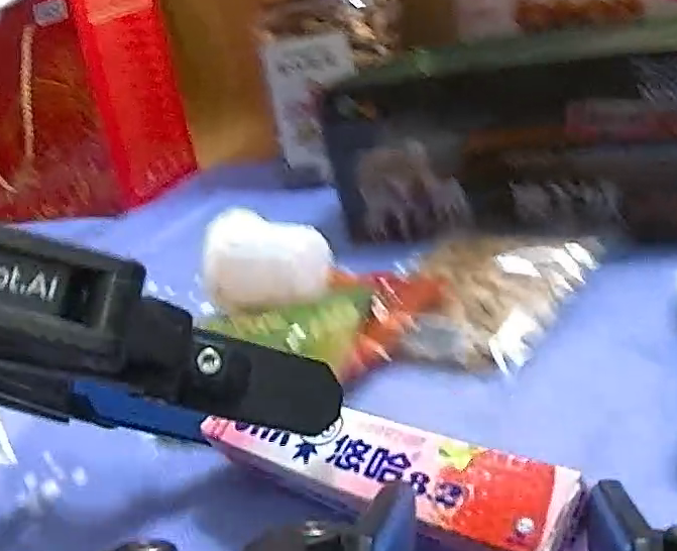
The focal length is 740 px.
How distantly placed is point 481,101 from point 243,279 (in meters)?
0.13

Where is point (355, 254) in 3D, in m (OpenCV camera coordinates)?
(0.008, -0.010, 0.370)

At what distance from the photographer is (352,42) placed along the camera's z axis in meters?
0.46

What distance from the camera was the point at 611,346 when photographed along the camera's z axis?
0.23 m

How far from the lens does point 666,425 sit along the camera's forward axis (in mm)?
191

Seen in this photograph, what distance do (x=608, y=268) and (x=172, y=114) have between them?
1.380ft

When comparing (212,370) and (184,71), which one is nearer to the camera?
(212,370)

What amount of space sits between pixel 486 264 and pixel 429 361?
0.06 m

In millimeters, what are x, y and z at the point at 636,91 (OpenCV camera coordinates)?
(115, -75, 273)

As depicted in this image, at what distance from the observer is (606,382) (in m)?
0.22

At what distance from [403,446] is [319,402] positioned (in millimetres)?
21

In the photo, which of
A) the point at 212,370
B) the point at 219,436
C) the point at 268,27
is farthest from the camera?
the point at 268,27

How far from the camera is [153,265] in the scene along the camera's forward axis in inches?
16.89

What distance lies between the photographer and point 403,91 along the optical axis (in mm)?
334

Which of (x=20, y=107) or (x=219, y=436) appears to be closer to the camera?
(x=219, y=436)

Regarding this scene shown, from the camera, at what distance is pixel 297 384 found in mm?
166

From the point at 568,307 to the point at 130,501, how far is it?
0.17m

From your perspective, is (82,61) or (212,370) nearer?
(212,370)

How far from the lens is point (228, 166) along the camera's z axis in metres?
0.62

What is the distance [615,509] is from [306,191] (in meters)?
0.41

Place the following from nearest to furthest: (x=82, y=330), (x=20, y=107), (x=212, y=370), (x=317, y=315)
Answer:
(x=82, y=330) → (x=212, y=370) → (x=317, y=315) → (x=20, y=107)

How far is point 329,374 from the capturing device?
0.551 ft

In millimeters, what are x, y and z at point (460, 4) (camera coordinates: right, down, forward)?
(73, -175, 455)
